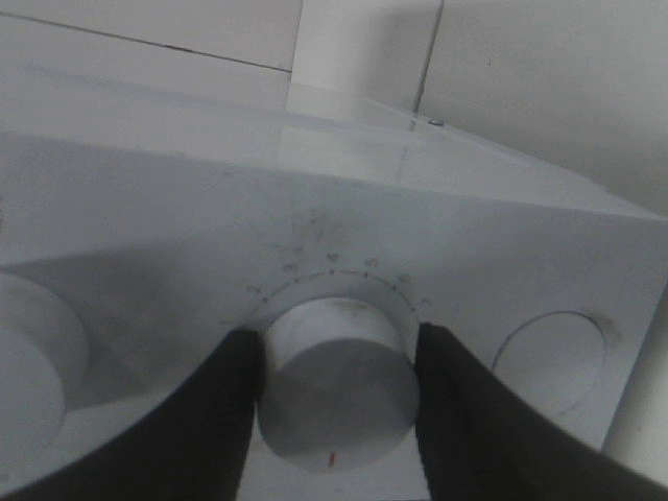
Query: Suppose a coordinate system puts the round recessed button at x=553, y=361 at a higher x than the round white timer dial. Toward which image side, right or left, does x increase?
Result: right
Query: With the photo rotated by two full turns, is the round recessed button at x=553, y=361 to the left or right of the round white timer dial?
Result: right
